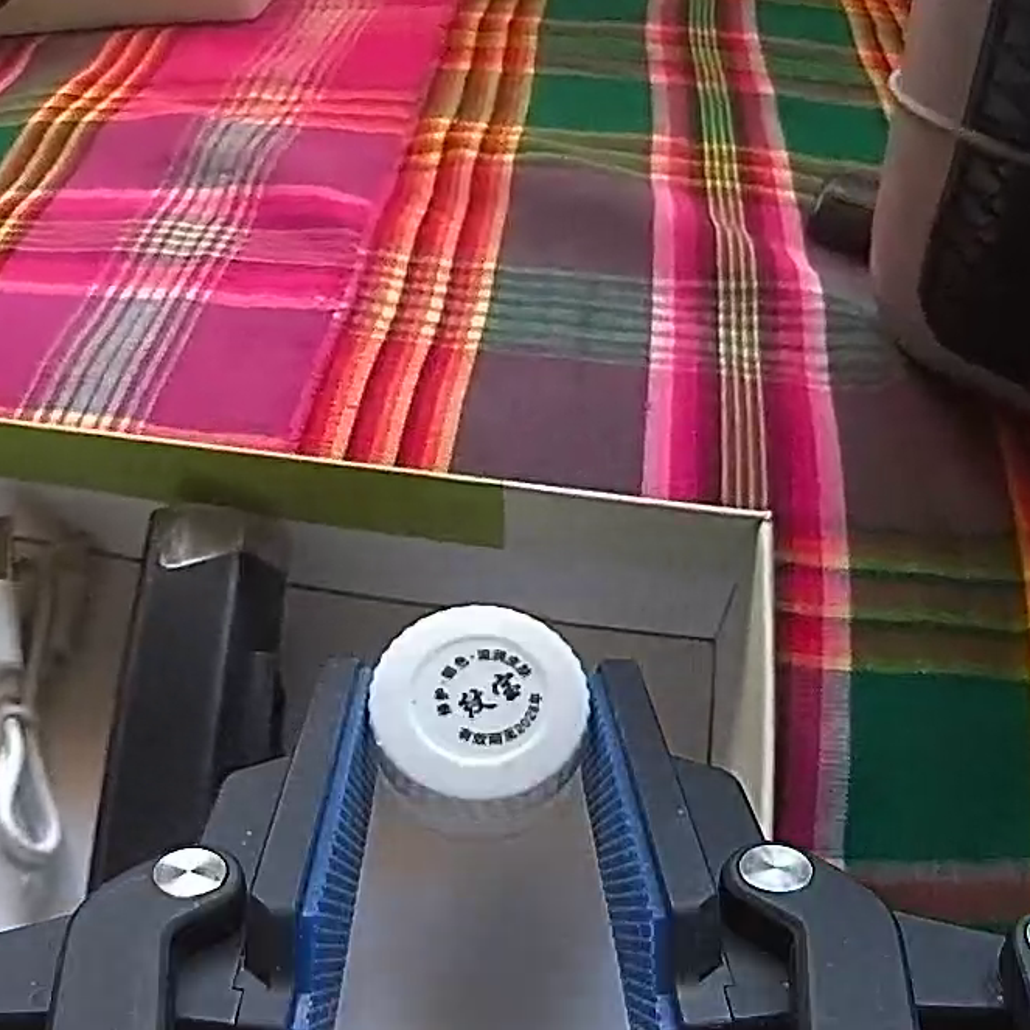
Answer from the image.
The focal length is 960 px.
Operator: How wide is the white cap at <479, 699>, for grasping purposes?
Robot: 2.6 centimetres wide.
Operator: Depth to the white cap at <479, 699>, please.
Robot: 11.1 centimetres from the camera.
